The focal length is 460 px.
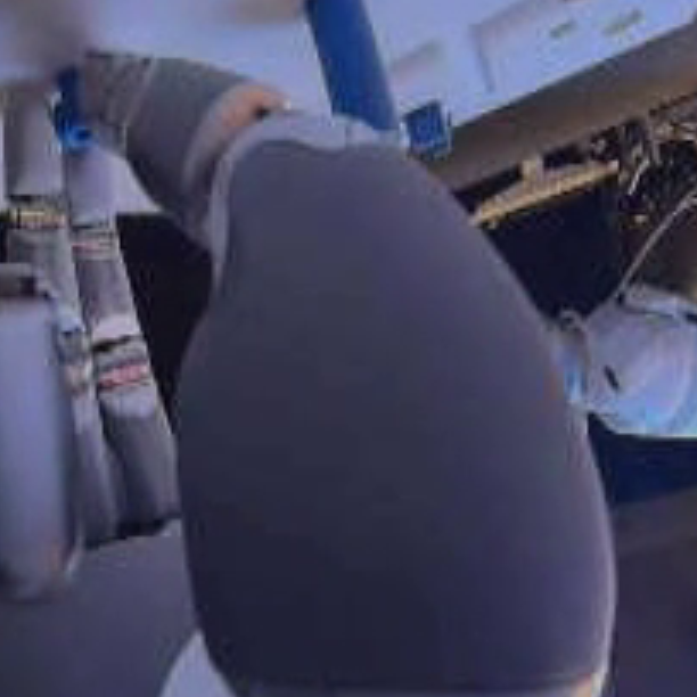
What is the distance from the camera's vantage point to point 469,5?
16.0 cm

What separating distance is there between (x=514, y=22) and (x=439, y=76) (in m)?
0.044

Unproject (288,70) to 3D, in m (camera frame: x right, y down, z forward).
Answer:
(-0.019, -0.081, 0.155)

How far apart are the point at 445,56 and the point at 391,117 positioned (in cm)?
11.2

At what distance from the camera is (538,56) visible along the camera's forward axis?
0.732ft

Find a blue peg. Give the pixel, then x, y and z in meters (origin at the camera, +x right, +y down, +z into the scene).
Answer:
(346,56), at (0.002, -0.056, 0.103)

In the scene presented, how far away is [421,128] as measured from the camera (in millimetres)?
242

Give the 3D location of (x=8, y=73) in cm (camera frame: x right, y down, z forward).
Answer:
(-8.6, -5.8, 8.7)

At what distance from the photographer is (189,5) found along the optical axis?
0.098m

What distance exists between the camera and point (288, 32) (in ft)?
0.424

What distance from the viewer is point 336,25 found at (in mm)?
103

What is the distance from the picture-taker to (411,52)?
0.186 metres

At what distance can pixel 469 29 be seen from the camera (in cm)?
17.9
